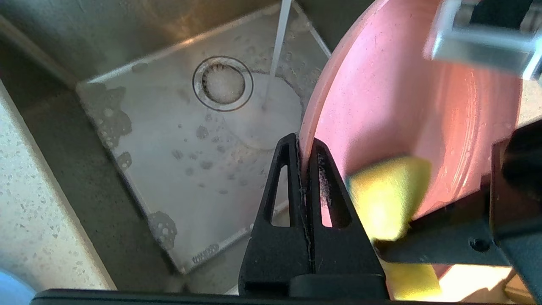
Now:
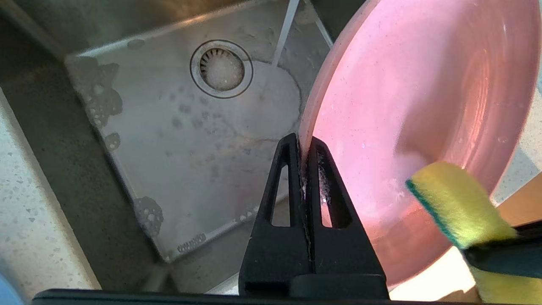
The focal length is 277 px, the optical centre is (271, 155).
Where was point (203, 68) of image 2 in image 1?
[205, 84]
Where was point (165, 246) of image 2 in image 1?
[180, 258]
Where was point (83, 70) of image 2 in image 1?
[93, 95]
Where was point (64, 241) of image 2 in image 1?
[86, 254]
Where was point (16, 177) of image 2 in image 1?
[39, 197]
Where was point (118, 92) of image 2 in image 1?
[127, 114]
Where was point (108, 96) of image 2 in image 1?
[117, 118]
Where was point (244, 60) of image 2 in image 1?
[244, 73]
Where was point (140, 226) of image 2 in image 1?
[155, 240]
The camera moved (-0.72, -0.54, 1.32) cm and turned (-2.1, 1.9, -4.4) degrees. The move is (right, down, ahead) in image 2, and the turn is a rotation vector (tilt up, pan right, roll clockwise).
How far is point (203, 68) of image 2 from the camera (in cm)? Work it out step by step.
Match in image 1: (205, 84)
Lens distortion: small
With the camera's turn undone = (205, 84) rotated by (2.1, -1.9, 4.4) degrees = (201, 67)
Disparity in x = 201 - 203 = -2 px, too small to triangulate
Depth ≈ 51.1 cm
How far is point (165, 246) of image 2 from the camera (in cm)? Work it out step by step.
Match in image 1: (180, 258)
Lens distortion: small
With the camera's turn undone = (180, 258) rotated by (2.1, -1.9, 4.4) degrees = (164, 240)
Disparity in y = 240 - 246 = -6 px, too small to triangulate
Depth ≈ 44.2 cm
